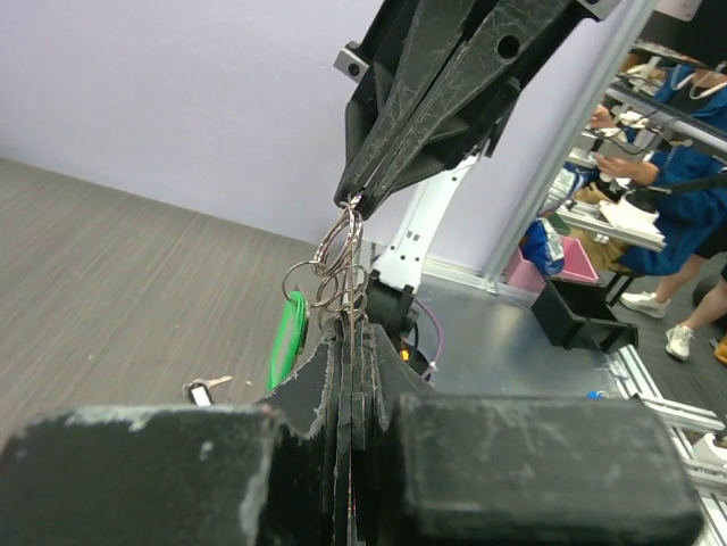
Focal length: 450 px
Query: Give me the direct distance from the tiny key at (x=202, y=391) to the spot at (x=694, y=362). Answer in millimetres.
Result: ~2773 mm
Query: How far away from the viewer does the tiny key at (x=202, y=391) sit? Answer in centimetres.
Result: ~53.8 cm
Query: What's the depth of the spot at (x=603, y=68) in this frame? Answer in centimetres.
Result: ~68.1 cm
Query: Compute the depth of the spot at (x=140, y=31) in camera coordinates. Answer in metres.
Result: ~0.697 m
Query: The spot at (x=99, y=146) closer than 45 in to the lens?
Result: Yes
